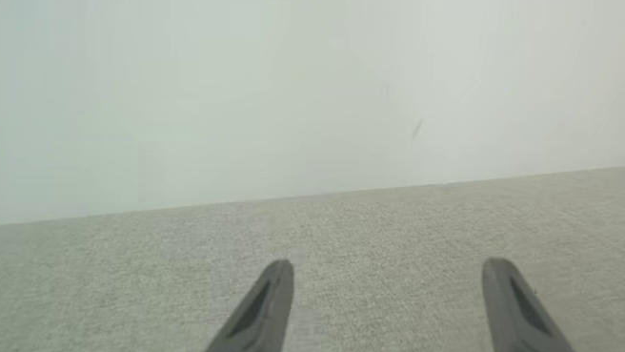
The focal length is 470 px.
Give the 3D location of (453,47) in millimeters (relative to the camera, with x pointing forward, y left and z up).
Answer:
(460, -136, 124)

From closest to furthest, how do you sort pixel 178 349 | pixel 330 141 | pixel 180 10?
pixel 178 349, pixel 180 10, pixel 330 141

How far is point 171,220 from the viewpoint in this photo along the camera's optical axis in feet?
0.829

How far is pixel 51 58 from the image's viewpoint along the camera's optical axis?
407 mm

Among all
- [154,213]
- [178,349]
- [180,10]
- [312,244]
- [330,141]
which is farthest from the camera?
[330,141]

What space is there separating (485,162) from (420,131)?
3.51 inches

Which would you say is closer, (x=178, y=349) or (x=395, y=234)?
(x=178, y=349)

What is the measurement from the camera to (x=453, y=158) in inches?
19.60

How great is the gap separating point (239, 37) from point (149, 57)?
0.074 metres

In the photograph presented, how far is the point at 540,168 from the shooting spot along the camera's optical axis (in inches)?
20.48

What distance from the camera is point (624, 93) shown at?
50.9cm

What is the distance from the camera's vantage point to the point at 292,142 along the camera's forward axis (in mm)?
461

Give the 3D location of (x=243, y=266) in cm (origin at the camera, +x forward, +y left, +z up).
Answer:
(19.8, 2.9, -3.8)

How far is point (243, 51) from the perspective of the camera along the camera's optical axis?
1.408ft

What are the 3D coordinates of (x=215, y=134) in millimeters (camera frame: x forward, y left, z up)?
(447, 85, 35)

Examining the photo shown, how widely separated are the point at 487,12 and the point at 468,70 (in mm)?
53

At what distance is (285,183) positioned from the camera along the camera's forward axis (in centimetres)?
47.3

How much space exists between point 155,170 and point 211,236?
0.236 meters

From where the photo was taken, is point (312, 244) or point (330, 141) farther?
point (330, 141)

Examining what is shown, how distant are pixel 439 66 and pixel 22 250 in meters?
0.377

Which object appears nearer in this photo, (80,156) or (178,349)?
(178,349)

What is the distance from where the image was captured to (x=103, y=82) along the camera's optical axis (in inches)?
16.47

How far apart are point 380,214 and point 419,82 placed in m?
0.250
